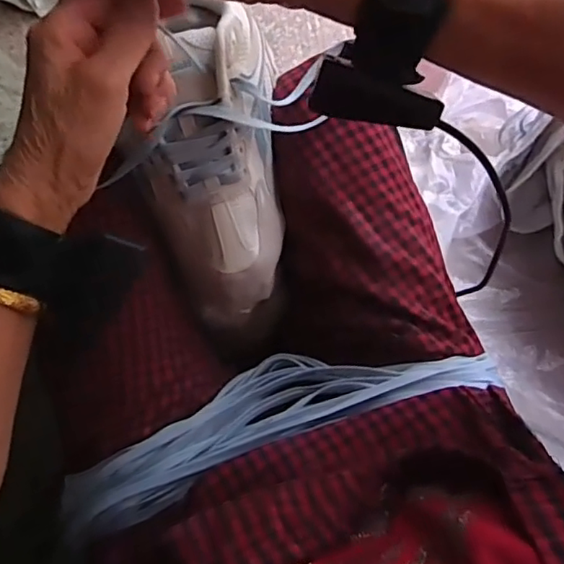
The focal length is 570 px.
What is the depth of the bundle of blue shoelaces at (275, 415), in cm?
42.7
